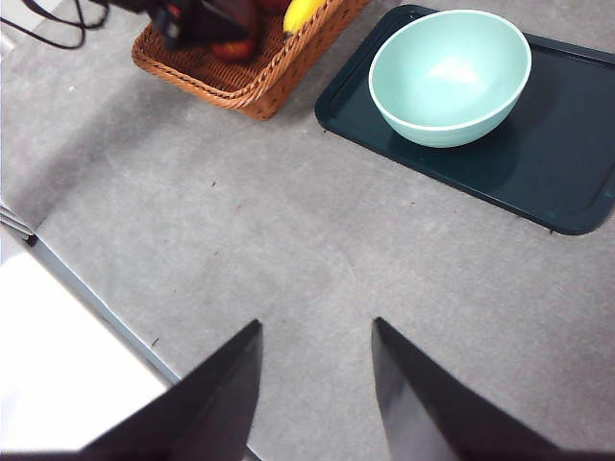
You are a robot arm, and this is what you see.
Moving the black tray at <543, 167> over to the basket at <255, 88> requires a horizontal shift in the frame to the left.
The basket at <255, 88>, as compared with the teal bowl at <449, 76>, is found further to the left in the image.
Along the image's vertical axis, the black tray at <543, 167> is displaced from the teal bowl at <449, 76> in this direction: down.
